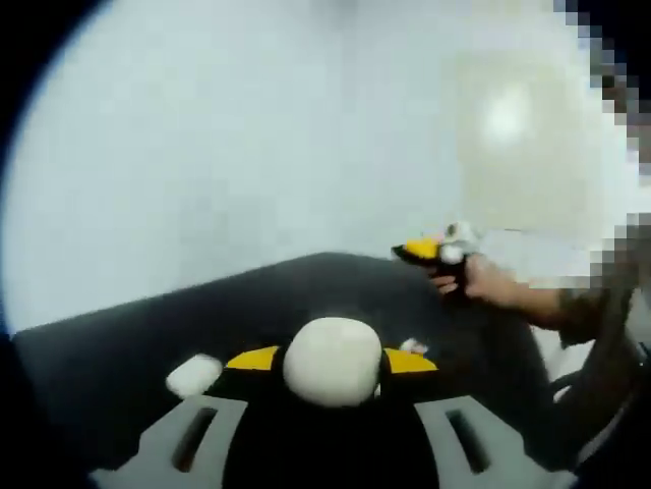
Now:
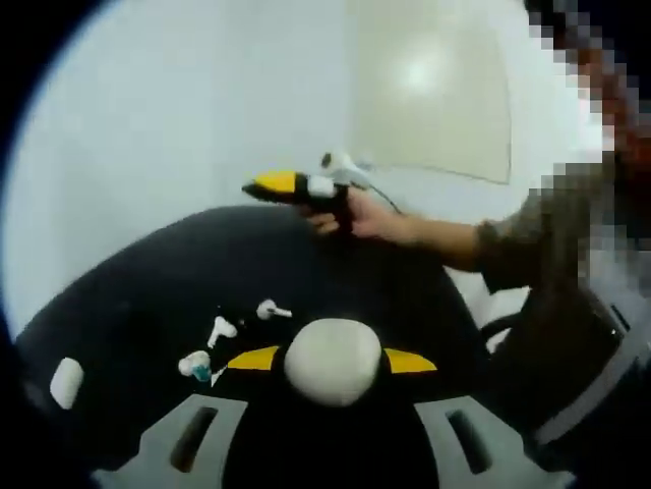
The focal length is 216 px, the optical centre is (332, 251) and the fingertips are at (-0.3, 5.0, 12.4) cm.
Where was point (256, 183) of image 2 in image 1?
[406, 249]
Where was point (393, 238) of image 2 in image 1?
[496, 300]
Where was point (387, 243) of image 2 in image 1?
[492, 305]
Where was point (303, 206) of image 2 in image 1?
[433, 269]
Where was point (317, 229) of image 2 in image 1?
[438, 289]
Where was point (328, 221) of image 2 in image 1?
[448, 283]
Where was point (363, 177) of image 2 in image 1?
[477, 245]
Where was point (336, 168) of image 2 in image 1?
[462, 241]
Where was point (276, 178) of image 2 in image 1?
[421, 246]
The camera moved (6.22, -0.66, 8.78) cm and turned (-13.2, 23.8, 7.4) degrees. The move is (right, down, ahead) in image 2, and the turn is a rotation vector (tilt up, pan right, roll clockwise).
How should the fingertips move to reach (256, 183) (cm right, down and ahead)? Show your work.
Same point in image 1: (406, 249)
Lens distortion: too large to triangulate
Depth by eye ≈ 22.1 cm
Right of the camera ≈ -8.4 cm
Down from the camera ≈ -7.5 cm
From the fingertips = (right, down, depth) − fingertips = (-8.4, -7.5, 22.1) − (-0.3, 5.0, 12.4) = (-8.1, -12.5, 9.7) cm
Would the fingertips close on that exact spot? no
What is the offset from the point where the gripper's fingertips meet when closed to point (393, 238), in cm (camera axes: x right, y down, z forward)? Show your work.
Same point in image 1: (496, 300)
Lens distortion: too large to triangulate
Depth by eye ≈ 33.2 cm
Right of the camera ≈ 9.6 cm
Down from the camera ≈ -2.0 cm
From the fingertips = (right, down, depth) − fingertips = (9.6, -2.0, 33.2) − (-0.3, 5.0, 12.4) = (9.9, -7.0, 20.8) cm
Would the fingertips close on that exact spot? no
